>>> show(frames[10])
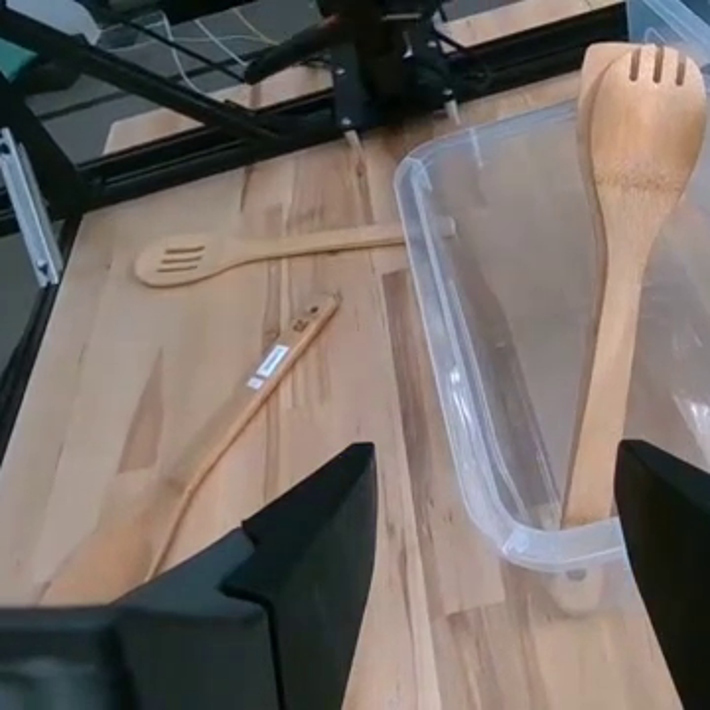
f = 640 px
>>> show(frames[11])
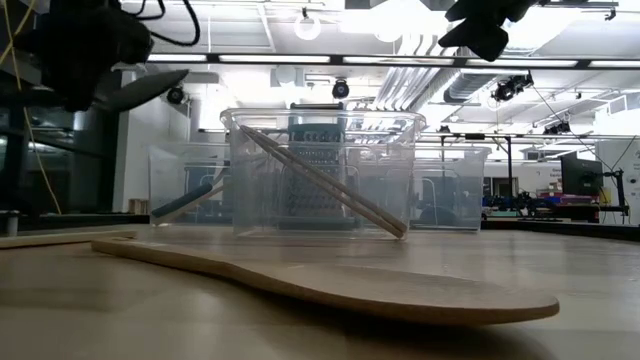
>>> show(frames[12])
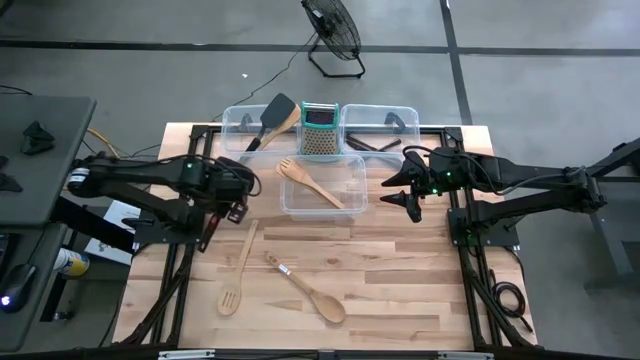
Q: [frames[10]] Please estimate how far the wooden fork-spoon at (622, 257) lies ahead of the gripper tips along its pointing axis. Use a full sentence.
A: In the gripper's forward direction, the gap from the tips to the wooden fork-spoon at (622, 257) measures 0.235 m.
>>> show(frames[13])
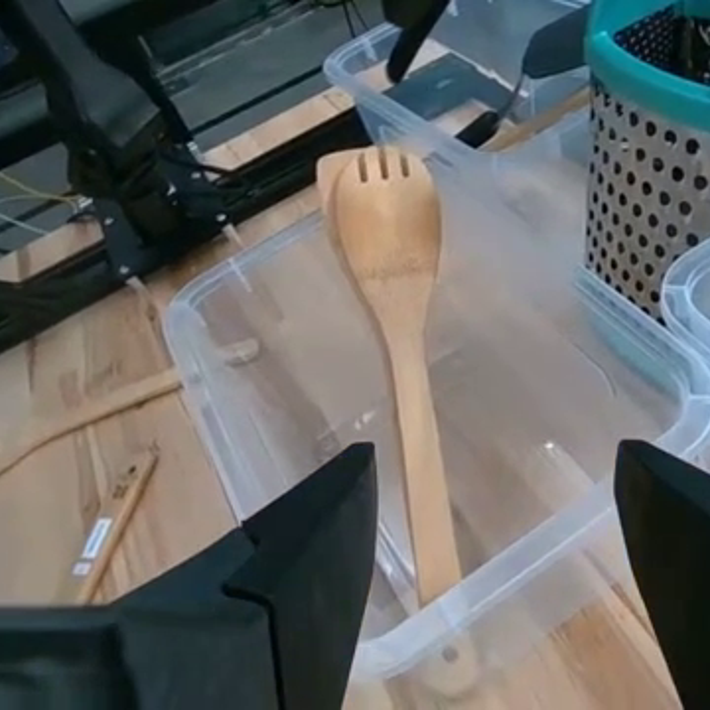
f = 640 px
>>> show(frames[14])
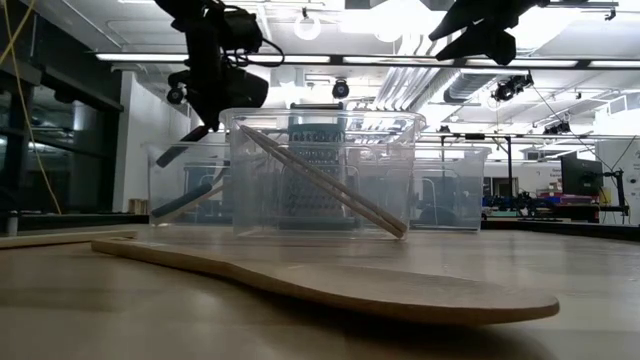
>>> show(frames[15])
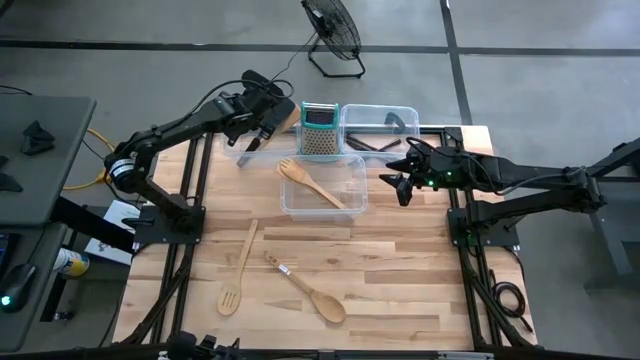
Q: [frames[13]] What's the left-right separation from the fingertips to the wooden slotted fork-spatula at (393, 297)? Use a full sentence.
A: To line the gripper up with the wooden slotted fork-spatula at (393, 297), it needs to move 0.040 m to the left.
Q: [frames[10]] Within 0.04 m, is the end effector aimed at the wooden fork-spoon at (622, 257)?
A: no
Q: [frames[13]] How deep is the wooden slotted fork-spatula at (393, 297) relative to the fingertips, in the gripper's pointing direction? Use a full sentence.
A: Only counting the approach direction, the wooden slotted fork-spatula at (393, 297) is forward of the fingertip plane by 0.250 m.
